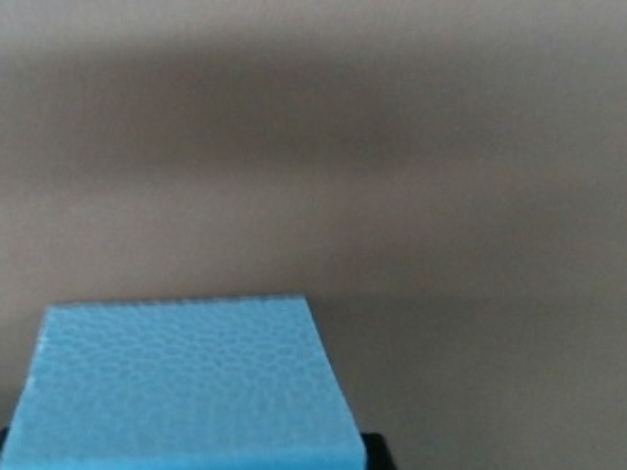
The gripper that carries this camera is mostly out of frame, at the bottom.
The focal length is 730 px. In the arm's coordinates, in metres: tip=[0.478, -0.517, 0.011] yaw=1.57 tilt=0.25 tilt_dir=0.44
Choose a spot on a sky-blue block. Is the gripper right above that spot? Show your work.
Sky-blue block: pixel (184, 461)
Where the gripper would land: (192, 462)
Gap right in the picture: about -0.002 m
Gap up in the picture: about 0.029 m
Picture right, in the arm's axes = (cos(yaw), sin(yaw)) = (cos(1.57), sin(1.57)) = (0.001, 1.000)
Picture up, in the arm's axes = (-sin(yaw), cos(yaw)) = (-1.000, 0.001)
Move = gap right * picture right + gap up * picture up = -0.002 * (0.001, 1.000) + 0.029 * (-1.000, 0.001) = (-0.029, -0.002) m
Target = tip + move = (0.478, -0.517) + (-0.029, -0.002) = (0.449, -0.519) m
Distance to move = sqrt((-0.029)^2 + (-0.002)^2) = 0.029 m
Lined up (within 0.02 m)? 0.029 >= 0.02, so no
